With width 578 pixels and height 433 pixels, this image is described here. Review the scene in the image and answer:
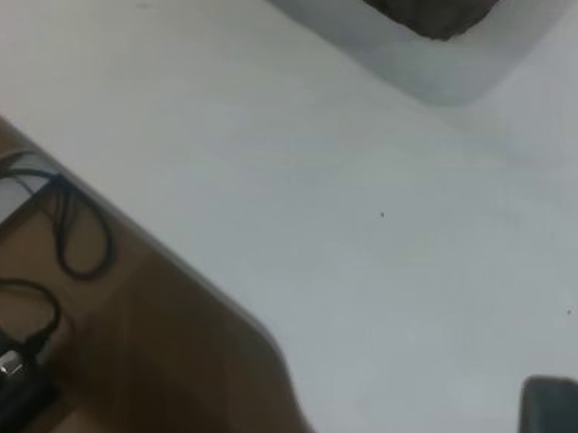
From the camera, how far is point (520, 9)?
0.520 meters

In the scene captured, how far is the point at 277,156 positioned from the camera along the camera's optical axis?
1.561 ft

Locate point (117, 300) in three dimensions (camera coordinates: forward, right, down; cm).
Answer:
(131.7, -24.5, 12.1)

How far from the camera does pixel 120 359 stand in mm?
1279

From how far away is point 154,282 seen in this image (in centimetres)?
132.8

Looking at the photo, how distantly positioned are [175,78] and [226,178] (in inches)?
2.68

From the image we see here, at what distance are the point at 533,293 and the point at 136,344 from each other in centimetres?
91.9

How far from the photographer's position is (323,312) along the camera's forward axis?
1.435 ft

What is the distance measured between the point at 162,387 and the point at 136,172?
83.4cm

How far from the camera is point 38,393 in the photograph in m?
1.218

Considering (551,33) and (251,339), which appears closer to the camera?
(251,339)

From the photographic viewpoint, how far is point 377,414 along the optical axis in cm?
41.6

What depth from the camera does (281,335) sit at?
1.419 ft

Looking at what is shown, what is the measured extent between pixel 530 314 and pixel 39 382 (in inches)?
35.94

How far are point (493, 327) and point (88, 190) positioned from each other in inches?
8.42

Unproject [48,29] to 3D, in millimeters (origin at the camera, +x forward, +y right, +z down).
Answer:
(510, -132, -103)

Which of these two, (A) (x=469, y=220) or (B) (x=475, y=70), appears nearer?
(A) (x=469, y=220)

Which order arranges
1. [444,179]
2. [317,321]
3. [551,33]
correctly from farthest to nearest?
[551,33]
[444,179]
[317,321]

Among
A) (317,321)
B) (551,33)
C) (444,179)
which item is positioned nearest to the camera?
(317,321)

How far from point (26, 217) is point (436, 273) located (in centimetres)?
104.0

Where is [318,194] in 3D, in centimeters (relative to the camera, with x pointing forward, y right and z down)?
(46.6, 1.5, -1.1)

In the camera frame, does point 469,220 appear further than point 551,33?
No

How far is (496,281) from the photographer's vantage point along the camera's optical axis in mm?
445
